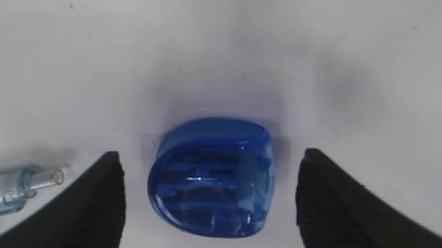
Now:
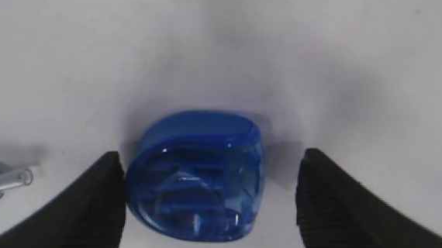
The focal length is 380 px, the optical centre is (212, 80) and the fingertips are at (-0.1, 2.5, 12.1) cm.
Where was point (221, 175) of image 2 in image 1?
[234, 175]
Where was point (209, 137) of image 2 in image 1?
[224, 140]
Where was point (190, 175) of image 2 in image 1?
[207, 175]
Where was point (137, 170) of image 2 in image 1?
[158, 170]
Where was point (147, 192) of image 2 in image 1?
[168, 190]
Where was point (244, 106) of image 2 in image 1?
[256, 112]
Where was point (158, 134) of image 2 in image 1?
[177, 138]
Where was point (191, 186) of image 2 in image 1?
[208, 185]
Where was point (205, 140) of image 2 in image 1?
[221, 143]
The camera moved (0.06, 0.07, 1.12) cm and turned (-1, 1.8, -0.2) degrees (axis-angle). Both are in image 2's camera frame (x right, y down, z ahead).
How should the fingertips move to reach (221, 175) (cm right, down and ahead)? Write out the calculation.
Same point in image 1: (234, 175)
Lens distortion: small
With the camera's turn undone = (234, 175) rotated by (1, -1.8, 0.2) degrees = (222, 168)
Disparity in y = 168 − 175 = -7 px, too small to triangulate
Depth ≈ 10.9 cm
Right of the camera = (x − centre x) × depth ÷ focal length = (221 − 212) × 10.9 ÷ 380 = 0.3 cm
Down from the camera = (y − centre y) × depth ÷ focal length = (175 − 80) × 10.9 ÷ 380 = 2.7 cm
From the fingertips = (right, down, depth) − fingertips = (0.3, 2.7, 10.9) − (-0.1, 2.5, 12.1) = (0.4, 0.2, -1.2) cm
Between the fingers? yes
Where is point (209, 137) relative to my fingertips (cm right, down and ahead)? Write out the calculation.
Same point in image 1: (224, 140)
Lens distortion: small
With the camera's turn undone = (224, 140) rotated by (1, -1.8, 0.2) degrees = (212, 133)
Disparity in y = 133 − 137 = -4 px, too small to triangulate
Depth ≈ 10.7 cm
Right of the camera = (x − centre x) × depth ÷ focal length = (209 − 212) × 10.7 ÷ 380 = -0.1 cm
Down from the camera = (y − centre y) × depth ÷ focal length = (137 − 80) × 10.7 ÷ 380 = 1.6 cm
From the fingertips = (right, down, depth) − fingertips = (-0.1, 1.6, 10.7) − (-0.1, 2.5, 12.1) = (0.0, -0.9, -1.4) cm
Between the fingers? maybe
